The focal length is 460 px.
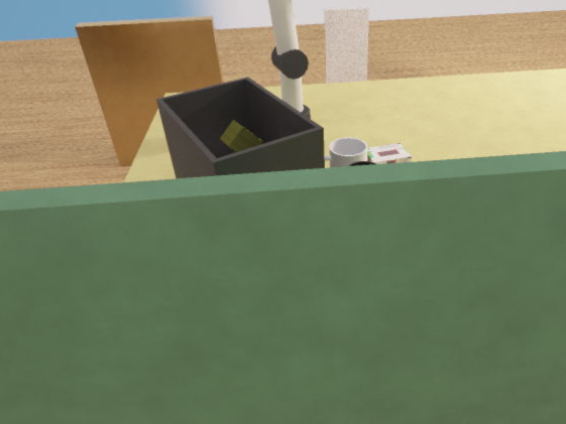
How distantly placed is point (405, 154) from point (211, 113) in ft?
1.479

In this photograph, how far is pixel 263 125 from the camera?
0.983 m

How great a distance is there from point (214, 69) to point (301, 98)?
4.290 ft

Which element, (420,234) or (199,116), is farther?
(199,116)

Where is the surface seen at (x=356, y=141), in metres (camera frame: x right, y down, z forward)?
(0.159, -0.152, 0.980)

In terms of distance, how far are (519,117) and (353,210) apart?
1173 millimetres

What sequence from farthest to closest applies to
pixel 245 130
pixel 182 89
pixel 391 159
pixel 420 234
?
pixel 182 89 → pixel 391 159 → pixel 245 130 → pixel 420 234

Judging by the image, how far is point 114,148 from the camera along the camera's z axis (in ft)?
8.781

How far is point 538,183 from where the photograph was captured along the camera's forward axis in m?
0.259

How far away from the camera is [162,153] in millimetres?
1199

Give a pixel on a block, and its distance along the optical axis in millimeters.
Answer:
[239, 137], 929 millimeters

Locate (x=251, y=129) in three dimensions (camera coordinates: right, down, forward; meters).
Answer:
(-0.071, -0.189, 1.052)

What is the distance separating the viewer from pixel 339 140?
0.983 meters

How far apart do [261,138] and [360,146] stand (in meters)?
0.219

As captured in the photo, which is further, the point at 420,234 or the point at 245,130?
the point at 245,130

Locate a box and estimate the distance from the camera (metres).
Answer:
(388, 154), 1.065 metres

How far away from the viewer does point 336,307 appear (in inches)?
12.47

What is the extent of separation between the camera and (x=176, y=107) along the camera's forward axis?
940 mm

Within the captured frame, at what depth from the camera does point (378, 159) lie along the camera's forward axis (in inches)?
41.33
